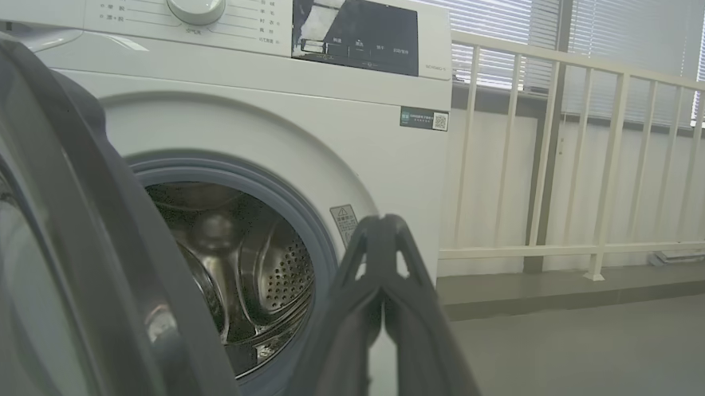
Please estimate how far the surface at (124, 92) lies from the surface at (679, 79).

Estimated: 1657 mm.

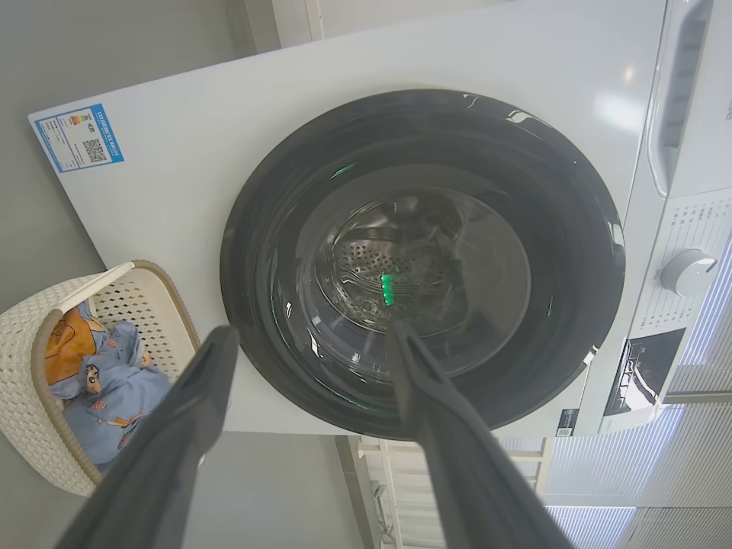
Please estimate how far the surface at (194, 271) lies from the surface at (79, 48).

Estimated: 383 mm.

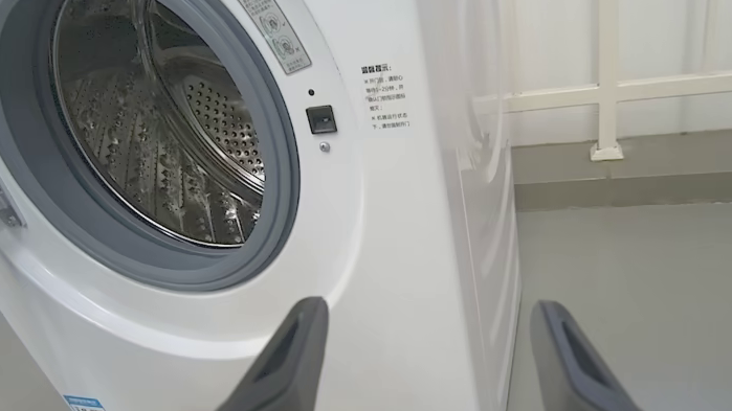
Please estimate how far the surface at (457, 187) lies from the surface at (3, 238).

Estimated: 477 mm.

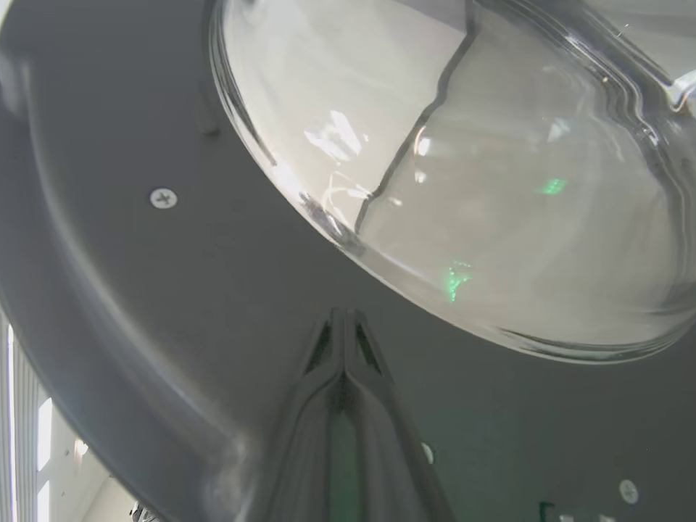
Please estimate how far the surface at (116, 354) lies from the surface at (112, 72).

Estimated: 104 mm.

